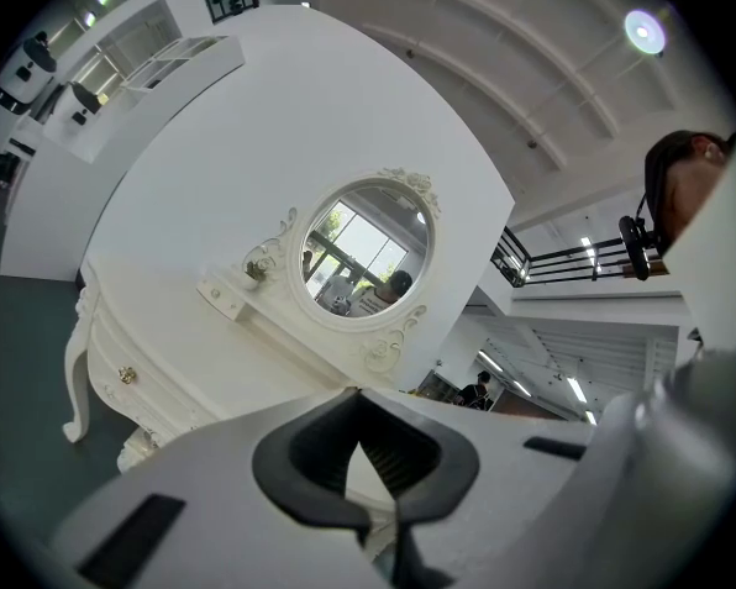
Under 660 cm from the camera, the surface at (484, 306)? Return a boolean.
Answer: True
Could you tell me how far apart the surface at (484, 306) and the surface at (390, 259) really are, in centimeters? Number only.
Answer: 345.2
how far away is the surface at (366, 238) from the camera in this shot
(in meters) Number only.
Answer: 0.692
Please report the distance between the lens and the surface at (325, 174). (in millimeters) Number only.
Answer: 617
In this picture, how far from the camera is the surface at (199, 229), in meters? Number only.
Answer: 0.528
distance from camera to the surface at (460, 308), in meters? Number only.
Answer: 0.747
